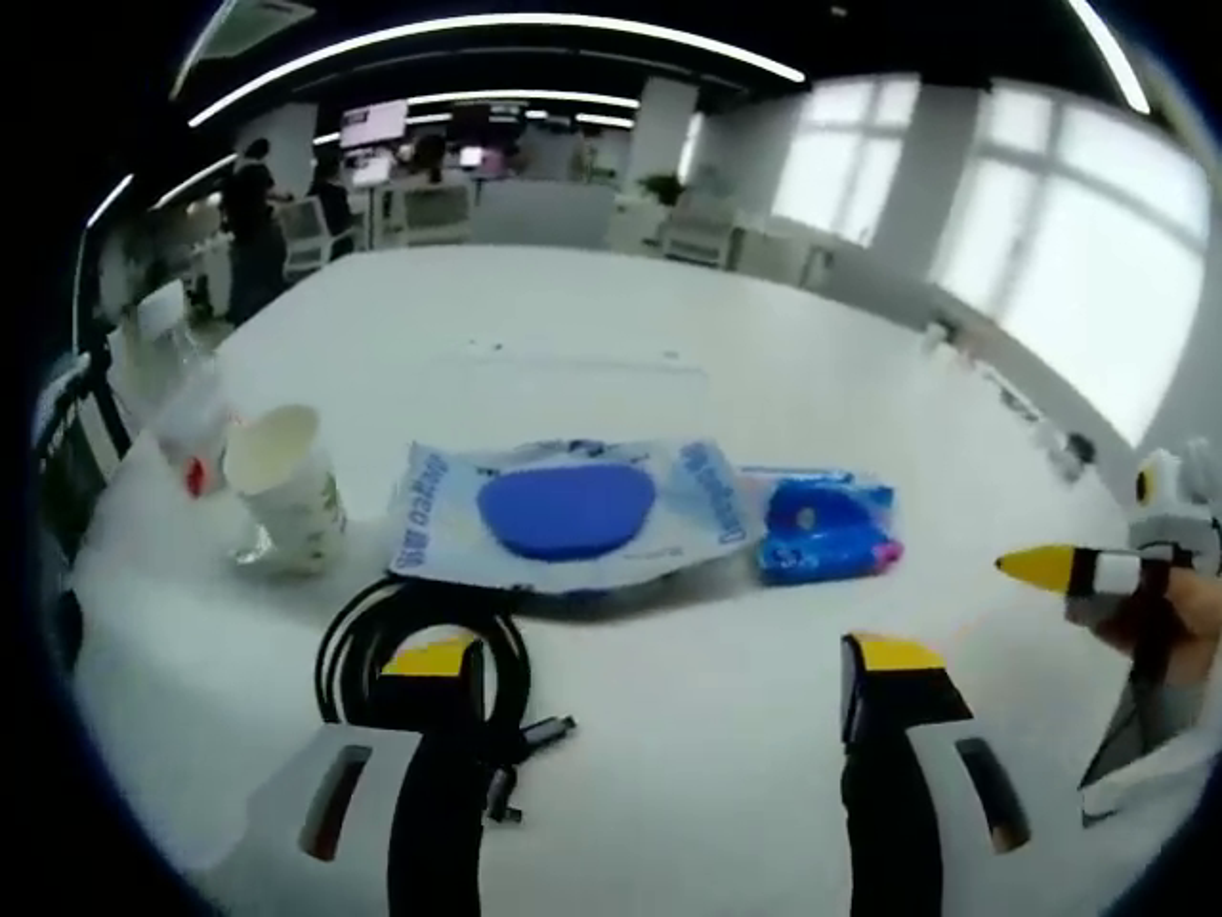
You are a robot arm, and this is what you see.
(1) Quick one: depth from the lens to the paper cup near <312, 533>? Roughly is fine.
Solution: The estimated depth of the paper cup near <312, 533> from the camera is 158 millimetres.
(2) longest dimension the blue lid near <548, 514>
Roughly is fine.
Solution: Judging from the image, the blue lid near <548, 514> is about 101 millimetres long.
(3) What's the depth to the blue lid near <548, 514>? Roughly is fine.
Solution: The blue lid near <548, 514> has a depth from the camera of 233 millimetres.
